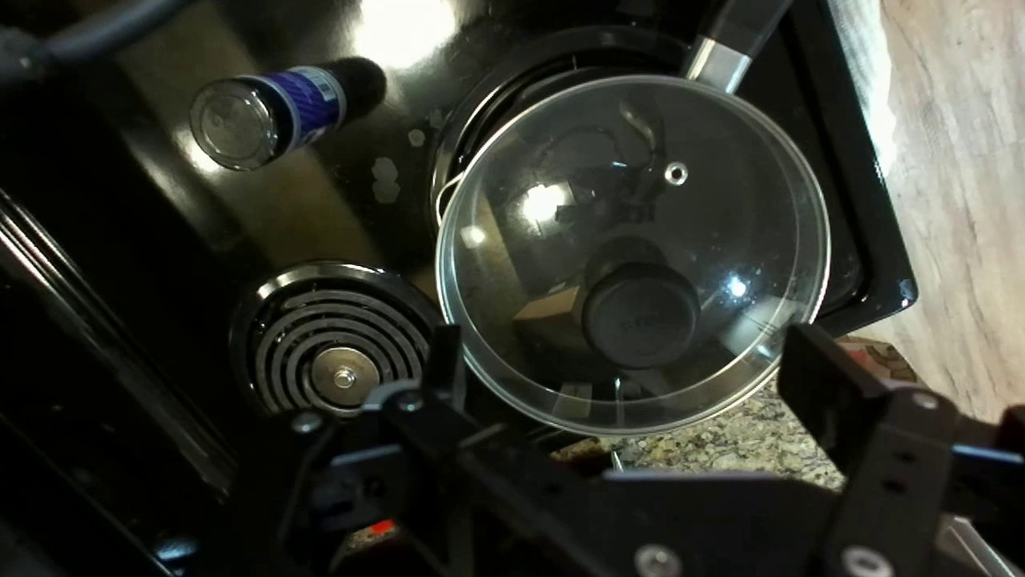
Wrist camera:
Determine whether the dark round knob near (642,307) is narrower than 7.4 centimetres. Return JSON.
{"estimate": true}
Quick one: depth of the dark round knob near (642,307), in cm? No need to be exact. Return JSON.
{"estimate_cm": 26}
